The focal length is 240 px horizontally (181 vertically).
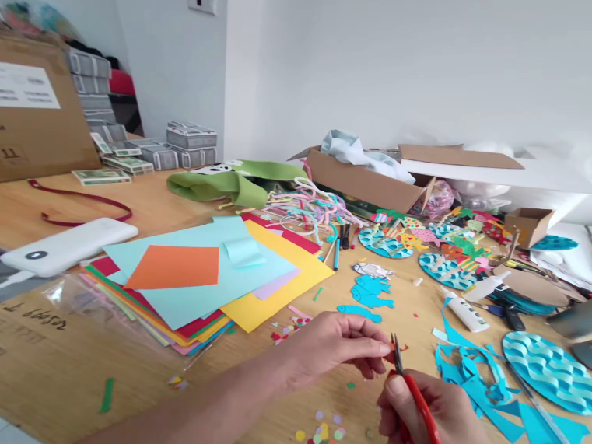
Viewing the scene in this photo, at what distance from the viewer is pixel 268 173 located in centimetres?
64.8

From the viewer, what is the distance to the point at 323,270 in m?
0.450

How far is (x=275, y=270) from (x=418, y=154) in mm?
650

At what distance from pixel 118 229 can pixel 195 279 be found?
195mm

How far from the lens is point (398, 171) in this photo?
0.617 metres

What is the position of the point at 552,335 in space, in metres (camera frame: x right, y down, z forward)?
(0.505, 0.296, 0.398)

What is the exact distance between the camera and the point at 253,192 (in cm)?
47.2

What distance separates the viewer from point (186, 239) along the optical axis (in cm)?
46.4

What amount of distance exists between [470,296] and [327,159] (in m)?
0.528

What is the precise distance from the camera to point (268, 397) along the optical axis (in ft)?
0.641

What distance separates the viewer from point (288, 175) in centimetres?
63.8

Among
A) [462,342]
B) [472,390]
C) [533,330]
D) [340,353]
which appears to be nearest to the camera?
[340,353]

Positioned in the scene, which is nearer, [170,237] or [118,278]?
[118,278]

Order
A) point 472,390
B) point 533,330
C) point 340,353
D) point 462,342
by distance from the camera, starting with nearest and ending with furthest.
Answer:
point 340,353 < point 472,390 < point 462,342 < point 533,330

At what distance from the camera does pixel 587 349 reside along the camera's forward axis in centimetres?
35.0

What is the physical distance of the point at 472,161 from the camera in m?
0.697

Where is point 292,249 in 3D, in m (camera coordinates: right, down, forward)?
(-0.004, 0.072, 0.477)

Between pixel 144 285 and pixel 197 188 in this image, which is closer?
pixel 144 285

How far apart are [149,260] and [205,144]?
1.790 ft

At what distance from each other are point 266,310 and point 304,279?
0.097 metres

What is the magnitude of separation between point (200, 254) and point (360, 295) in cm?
29.6

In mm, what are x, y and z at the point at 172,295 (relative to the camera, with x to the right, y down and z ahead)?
(-169, 136, 350)

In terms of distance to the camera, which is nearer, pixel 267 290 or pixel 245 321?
pixel 245 321
